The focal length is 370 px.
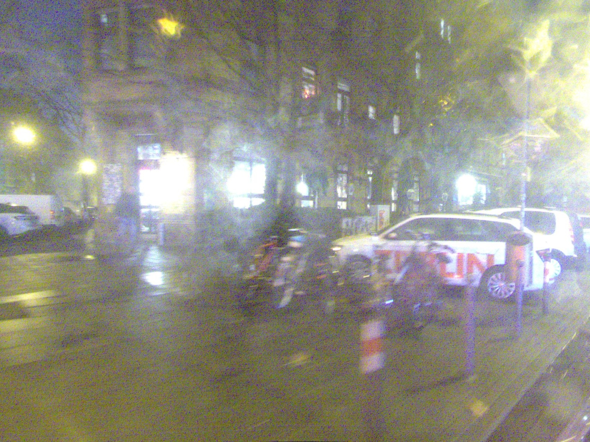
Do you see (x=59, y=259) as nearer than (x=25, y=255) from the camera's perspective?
Yes

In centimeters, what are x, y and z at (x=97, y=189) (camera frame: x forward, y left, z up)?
(1313, 693, 107)

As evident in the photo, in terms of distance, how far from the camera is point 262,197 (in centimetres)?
1028

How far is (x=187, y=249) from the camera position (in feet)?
34.8

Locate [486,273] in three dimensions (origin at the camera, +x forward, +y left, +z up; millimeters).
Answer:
(6253, -3331, -876)

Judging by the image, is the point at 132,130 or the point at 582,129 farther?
the point at 582,129

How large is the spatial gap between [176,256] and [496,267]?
732 cm

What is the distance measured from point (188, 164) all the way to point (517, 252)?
10.1 metres

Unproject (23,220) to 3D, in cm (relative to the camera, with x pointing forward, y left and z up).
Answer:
(1403, 1011, 4)

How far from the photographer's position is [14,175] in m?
57.3

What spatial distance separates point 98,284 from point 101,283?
0.14 feet

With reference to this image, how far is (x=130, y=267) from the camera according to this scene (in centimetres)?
789

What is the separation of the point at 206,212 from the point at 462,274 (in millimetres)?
8081

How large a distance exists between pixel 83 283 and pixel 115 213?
14.1 ft

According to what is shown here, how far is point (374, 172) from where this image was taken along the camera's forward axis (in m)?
14.5

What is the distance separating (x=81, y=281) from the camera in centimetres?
661

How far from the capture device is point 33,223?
14.6 m

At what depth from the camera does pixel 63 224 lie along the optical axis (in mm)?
17565

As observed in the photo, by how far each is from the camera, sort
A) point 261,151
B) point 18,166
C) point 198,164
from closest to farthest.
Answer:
point 261,151 → point 198,164 → point 18,166

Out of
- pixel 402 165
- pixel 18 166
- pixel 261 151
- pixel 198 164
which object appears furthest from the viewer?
pixel 18 166

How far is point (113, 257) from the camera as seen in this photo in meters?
9.32

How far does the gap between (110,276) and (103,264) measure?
1515mm

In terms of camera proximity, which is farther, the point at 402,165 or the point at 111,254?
the point at 402,165
